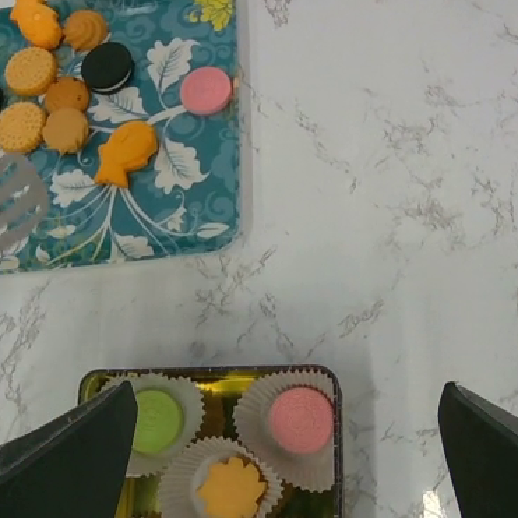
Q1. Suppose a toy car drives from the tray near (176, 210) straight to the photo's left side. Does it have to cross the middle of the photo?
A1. no

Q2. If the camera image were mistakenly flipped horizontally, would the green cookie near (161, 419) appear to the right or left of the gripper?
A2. right

